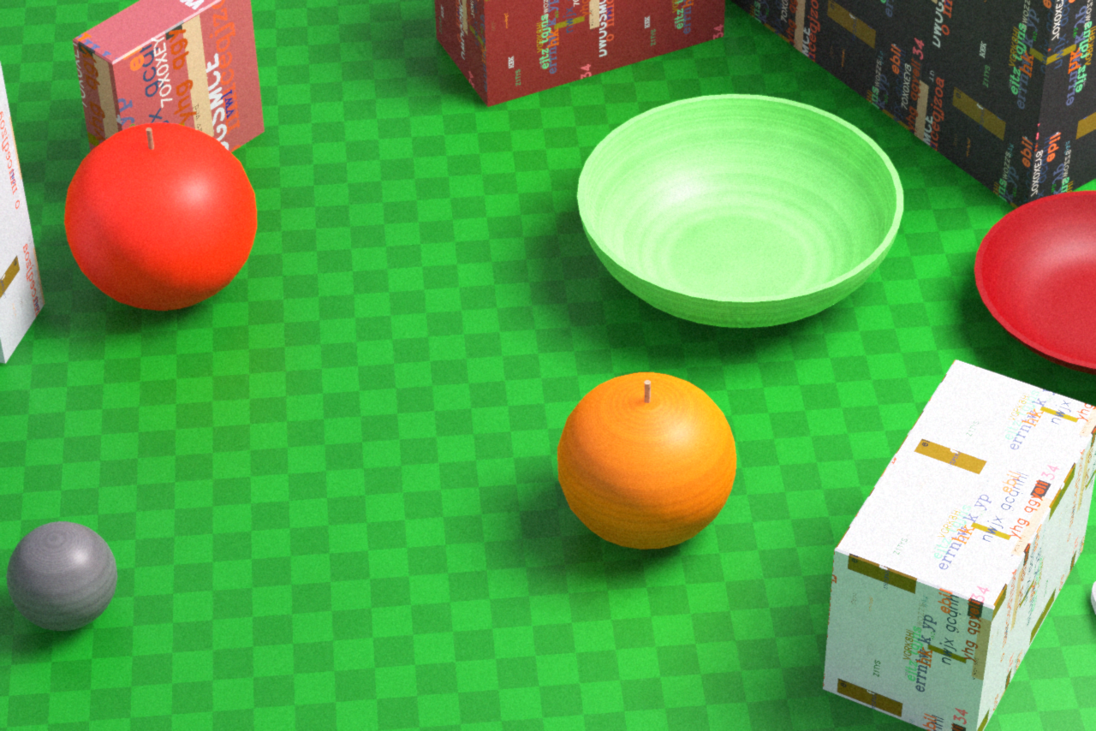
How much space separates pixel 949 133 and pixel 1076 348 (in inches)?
5.61

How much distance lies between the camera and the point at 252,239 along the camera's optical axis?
48.17 inches

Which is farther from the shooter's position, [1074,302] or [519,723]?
[1074,302]

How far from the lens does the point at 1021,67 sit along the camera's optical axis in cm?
123.4

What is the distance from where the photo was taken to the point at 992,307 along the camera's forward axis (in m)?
1.198

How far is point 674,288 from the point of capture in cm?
118.2

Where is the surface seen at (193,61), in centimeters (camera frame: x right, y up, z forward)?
(-16.1, 13.8, 127.0)

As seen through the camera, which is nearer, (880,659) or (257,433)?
(880,659)

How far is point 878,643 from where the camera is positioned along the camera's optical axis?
104.1cm

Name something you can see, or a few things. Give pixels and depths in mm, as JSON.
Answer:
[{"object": "ball", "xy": [62, 576], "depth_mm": 1074}, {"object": "box", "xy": [961, 550], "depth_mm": 1019}]

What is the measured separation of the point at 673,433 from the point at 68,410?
275mm

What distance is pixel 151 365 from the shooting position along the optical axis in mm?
1214

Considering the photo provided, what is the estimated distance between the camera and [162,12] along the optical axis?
49.48 inches

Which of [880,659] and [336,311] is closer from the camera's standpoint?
[880,659]

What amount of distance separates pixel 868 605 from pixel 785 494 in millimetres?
128

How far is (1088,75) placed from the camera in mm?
1245

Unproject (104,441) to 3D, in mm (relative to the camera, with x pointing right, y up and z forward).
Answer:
(-187, -32, 1180)

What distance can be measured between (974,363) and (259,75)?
388 millimetres
